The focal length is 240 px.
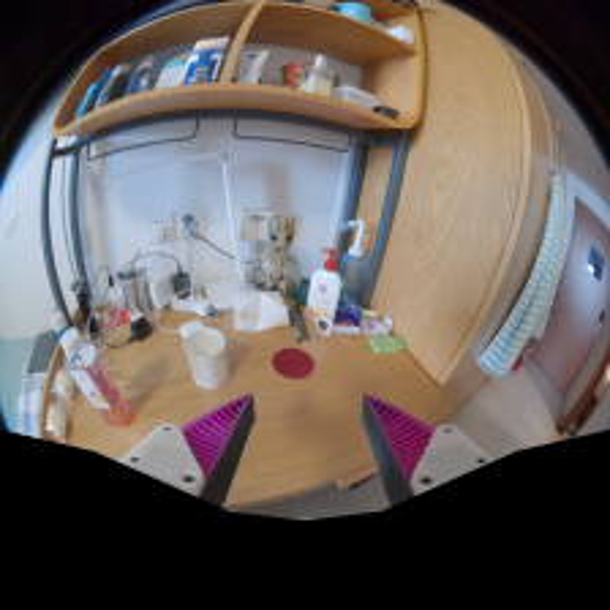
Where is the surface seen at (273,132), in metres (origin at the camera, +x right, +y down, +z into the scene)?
(-0.086, -0.462, 0.513)

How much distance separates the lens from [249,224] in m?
0.590

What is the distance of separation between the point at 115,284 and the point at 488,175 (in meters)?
0.943

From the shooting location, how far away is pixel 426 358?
1.650 feet

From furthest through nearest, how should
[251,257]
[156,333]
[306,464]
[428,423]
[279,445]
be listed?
1. [251,257]
2. [156,333]
3. [428,423]
4. [279,445]
5. [306,464]

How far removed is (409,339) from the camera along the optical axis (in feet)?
1.803

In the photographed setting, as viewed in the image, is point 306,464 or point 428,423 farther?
point 428,423

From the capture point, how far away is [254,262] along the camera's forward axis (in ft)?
2.212

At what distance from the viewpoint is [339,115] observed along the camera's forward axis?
1.203ft

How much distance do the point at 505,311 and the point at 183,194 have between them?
2.986ft

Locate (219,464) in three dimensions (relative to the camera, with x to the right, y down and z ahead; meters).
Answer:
(-0.036, 0.067, 0.077)

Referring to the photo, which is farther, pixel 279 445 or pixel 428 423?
pixel 428 423

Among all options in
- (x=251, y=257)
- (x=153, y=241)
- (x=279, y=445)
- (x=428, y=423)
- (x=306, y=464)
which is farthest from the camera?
(x=251, y=257)

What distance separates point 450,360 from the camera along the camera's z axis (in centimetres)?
43.9

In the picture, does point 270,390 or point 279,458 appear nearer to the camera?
point 279,458

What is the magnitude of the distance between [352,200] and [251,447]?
0.679 m

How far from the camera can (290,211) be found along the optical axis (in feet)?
2.177

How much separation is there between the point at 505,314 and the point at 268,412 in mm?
643

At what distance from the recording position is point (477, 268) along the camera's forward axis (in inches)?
14.00

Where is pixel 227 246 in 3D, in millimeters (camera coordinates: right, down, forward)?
(-225, -166, 646)

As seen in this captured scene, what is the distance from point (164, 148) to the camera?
423mm

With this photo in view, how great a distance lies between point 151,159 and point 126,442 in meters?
0.634

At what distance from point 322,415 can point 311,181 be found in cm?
60.8
